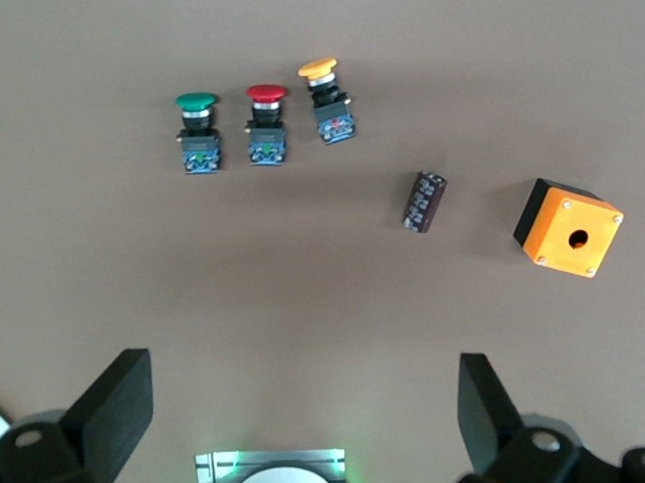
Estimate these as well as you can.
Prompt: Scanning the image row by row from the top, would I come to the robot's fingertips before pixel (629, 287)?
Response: no

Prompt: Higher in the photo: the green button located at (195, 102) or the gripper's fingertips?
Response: the green button located at (195, 102)

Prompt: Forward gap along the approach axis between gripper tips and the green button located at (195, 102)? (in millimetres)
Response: 358 millimetres

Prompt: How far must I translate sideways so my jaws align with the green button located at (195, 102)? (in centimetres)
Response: left: 13 centimetres

